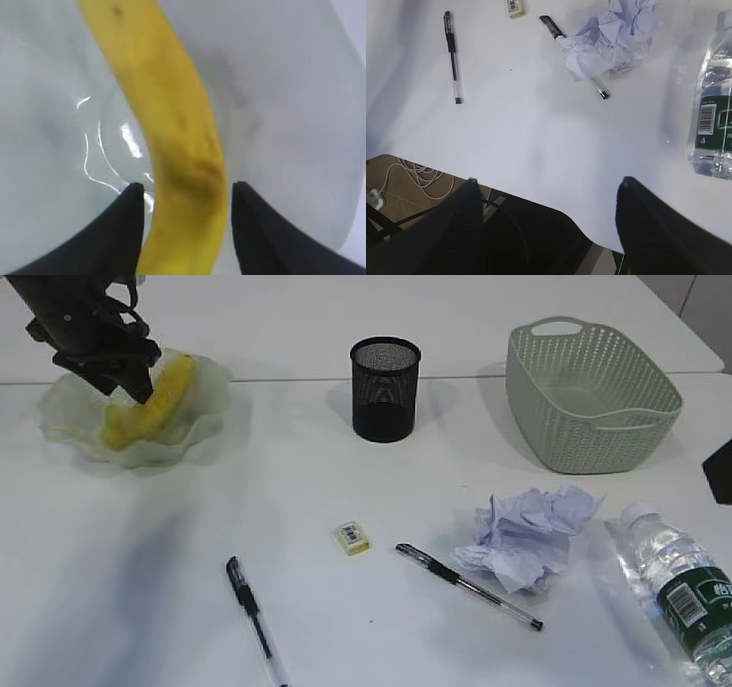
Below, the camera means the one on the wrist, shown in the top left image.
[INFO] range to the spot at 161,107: 14.1 cm
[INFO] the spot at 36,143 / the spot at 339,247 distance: 21.3 cm
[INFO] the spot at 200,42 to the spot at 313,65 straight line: 7.9 cm
